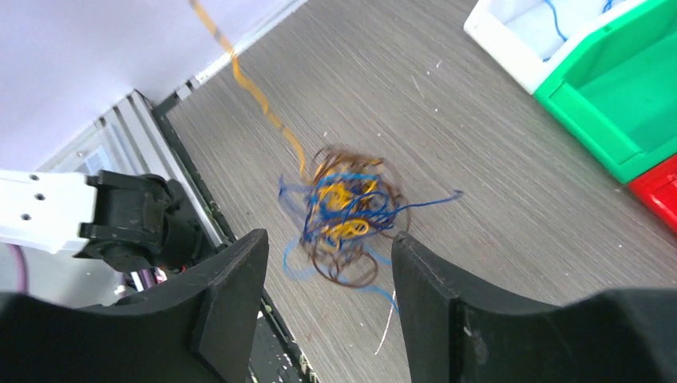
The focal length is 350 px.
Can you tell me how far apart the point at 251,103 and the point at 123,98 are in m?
0.25

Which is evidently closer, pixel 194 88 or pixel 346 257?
pixel 346 257

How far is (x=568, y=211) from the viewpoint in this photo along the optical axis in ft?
1.09

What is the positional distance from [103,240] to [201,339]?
28.3 cm

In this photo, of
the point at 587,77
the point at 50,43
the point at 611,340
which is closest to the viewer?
the point at 611,340

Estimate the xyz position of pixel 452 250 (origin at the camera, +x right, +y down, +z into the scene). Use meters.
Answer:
(0.120, 0.056, 0.352)

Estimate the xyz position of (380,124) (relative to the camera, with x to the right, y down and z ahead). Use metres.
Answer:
(0.057, -0.087, 0.425)

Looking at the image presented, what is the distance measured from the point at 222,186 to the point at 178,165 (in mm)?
89

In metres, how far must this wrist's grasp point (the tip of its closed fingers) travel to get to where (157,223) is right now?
0.25

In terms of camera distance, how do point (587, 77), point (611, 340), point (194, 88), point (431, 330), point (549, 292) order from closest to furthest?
point (611, 340), point (431, 330), point (549, 292), point (587, 77), point (194, 88)

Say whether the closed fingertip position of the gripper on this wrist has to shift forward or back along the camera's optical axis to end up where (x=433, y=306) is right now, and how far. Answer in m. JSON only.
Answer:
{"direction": "back", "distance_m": 0.064}

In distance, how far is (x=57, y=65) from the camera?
1.610 feet

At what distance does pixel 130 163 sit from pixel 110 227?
258 mm

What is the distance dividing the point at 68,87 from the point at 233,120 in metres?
0.27

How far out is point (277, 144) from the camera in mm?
460

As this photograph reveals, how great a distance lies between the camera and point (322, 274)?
382 mm

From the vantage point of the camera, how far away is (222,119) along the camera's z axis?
1.652 feet

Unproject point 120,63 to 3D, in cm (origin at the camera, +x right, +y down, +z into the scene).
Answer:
(-33.7, -20.8, 53.7)

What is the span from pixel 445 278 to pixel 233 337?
2.39 inches

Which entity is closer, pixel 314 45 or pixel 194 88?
pixel 314 45

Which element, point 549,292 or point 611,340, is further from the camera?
point 549,292

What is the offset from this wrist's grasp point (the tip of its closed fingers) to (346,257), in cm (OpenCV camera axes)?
(1.6, 5.0, 23.1)

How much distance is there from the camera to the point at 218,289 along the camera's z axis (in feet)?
0.28

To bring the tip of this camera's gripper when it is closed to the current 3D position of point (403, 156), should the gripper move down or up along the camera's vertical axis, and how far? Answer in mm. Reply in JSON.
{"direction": "up", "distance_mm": 63}

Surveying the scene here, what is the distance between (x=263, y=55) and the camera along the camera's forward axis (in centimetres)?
52.4

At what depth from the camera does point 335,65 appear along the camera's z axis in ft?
1.57

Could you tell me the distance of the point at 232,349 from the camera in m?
0.10
